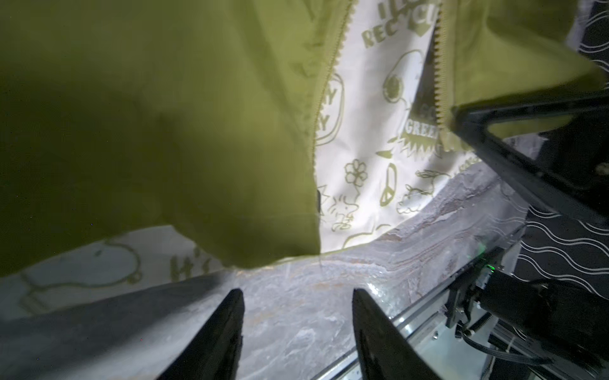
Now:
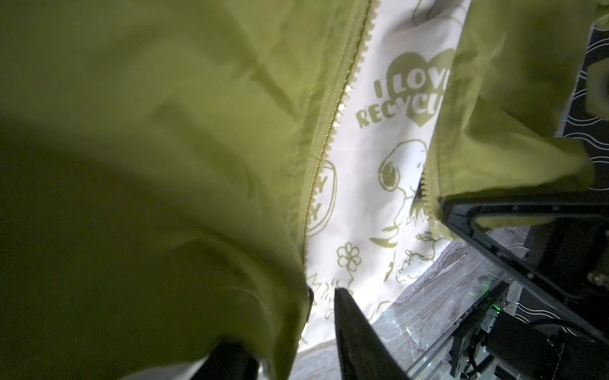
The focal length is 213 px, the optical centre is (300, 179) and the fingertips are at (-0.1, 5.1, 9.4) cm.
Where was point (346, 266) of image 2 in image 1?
[353, 182]
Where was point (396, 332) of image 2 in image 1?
[396, 267]
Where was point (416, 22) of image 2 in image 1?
out of view
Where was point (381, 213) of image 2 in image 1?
[386, 126]
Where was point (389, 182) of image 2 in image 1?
[393, 95]
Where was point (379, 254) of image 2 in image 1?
[383, 168]
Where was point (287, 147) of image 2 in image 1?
[304, 46]
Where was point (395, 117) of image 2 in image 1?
[397, 33]
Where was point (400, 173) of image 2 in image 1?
[403, 83]
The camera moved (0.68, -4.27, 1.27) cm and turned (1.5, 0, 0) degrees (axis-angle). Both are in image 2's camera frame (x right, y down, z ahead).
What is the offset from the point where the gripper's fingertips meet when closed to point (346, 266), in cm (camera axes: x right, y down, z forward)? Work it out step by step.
Match in image 1: (353, 182)
Lens distortion: small
Corrected for the turn = (353, 182) rotated by (-1.5, 0, 0) degrees = (353, 188)
Shift in y = 188 − 266 = -78 px
Pixels from centre = 188 − 179 = 9 px
Depth = (focal length × move down − pixels from centre × move ahead) ÷ shift = (213 × (-4.27) − 9 × 1.27) ÷ (-78) = (-909.51 − 11.43) ÷ (-78) = -920.94 ÷ (-78) = 11.8 cm
Right of the camera ≈ 2.6 cm
Down from the camera ≈ 4.5 cm
From the fingertips = (right, down, depth) − fingertips = (2.6, 4.5, 11.8) − (-0.1, 5.1, 9.4) = (2.7, -0.6, 2.4) cm
Would closing now pinch that exact spot? no
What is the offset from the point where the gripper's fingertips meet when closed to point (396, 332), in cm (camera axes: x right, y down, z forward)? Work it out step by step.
Match in image 1: (396, 267)
Lens distortion: small
Corrected for the turn = (396, 267) rotated by (-1.5, 0, 0) degrees = (397, 274)
Shift in y = 274 − 332 = -58 px
Pixels from centre = 274 − 179 = 95 px
Depth = (focal length × move down − pixels from centre × move ahead) ÷ shift = (213 × (-4.27) − 95 × 1.27) ÷ (-58) = (-909.51 − 120.65) ÷ (-58) = -1030.16 ÷ (-58) = 17.8 cm
Right of the camera ≈ 8.1 cm
Down from the camera ≈ 12.0 cm
From the fingertips = (right, down, depth) − fingertips = (8.1, 12.0, 17.8) − (-0.1, 5.1, 9.4) = (8.2, 6.9, 8.4) cm
Would closing now pinch that exact spot? no
